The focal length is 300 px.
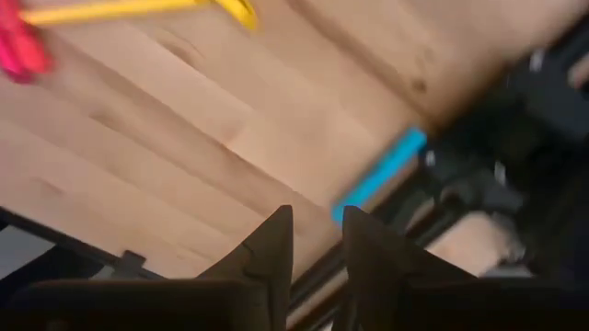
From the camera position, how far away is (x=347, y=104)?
0.872 feet

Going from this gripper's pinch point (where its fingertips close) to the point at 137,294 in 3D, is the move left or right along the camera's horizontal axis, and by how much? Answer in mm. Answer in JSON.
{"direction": "left", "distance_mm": 28}

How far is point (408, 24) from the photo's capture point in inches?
9.29

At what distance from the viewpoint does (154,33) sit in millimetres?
232

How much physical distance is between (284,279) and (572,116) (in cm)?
30.5

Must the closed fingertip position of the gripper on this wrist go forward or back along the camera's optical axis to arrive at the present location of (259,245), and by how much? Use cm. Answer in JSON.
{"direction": "back", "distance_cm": 3.7}

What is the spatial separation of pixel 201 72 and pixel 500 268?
41.9 centimetres

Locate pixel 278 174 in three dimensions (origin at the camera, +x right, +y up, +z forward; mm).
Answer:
(-13, -7, 298)

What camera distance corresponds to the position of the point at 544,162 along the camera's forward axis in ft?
0.670

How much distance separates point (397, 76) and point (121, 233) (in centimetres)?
32.7

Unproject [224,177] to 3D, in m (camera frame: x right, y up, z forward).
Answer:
(-0.068, -0.011, 0.299)

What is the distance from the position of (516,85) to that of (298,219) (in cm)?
23.3

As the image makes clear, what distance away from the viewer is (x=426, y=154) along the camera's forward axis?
269mm

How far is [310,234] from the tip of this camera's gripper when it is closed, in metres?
0.237

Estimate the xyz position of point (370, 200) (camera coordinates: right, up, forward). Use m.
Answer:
(0.084, -0.036, 0.317)

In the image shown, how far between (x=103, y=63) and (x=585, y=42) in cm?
38.7

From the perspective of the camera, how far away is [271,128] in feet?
0.901

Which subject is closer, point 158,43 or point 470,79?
point 158,43

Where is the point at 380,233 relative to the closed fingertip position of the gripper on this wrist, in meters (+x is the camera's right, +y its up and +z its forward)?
(0.014, 0.000, -0.029)

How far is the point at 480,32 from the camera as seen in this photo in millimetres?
241

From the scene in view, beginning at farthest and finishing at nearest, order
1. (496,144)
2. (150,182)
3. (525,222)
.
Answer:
(150,182) → (496,144) → (525,222)

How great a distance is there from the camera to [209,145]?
28.1 centimetres

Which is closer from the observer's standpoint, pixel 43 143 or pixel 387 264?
pixel 387 264

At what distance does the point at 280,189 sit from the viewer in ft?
1.009

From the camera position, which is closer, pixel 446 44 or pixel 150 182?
pixel 446 44

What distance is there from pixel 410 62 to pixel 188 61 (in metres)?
0.186

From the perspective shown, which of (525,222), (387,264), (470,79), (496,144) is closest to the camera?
(387,264)
